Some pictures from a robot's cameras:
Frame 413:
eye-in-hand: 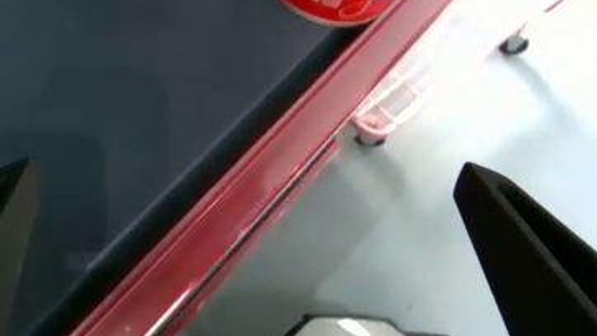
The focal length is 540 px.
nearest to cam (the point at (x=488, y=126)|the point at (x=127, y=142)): The point at (x=127, y=142)
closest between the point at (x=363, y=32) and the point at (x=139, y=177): The point at (x=139, y=177)
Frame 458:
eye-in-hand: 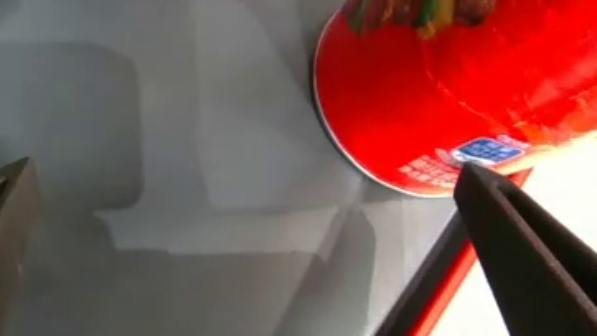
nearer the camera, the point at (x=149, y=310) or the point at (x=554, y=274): The point at (x=554, y=274)
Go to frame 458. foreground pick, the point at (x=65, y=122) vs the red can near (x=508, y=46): The red can near (x=508, y=46)
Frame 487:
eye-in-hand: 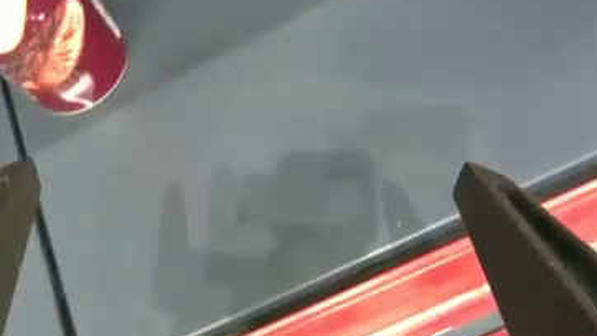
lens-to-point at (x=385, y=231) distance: 25 centimeters
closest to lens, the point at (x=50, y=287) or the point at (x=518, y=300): The point at (x=518, y=300)
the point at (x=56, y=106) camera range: 29 centimeters
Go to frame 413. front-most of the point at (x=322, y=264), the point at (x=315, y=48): The point at (x=315, y=48)
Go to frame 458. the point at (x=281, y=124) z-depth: 16 centimeters
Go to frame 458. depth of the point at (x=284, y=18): 17 centimeters
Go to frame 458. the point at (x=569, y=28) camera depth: 9 centimeters
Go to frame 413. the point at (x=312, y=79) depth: 24 centimeters
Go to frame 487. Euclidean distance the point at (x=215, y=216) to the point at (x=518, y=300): 18 centimeters
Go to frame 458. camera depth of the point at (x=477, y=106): 12 centimeters
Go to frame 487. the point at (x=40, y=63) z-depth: 25 centimeters
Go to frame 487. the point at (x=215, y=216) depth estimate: 26 centimeters
